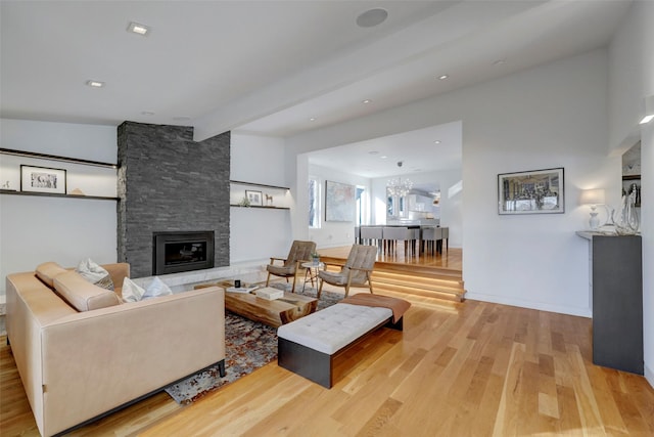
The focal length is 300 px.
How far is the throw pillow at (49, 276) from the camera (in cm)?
276.4
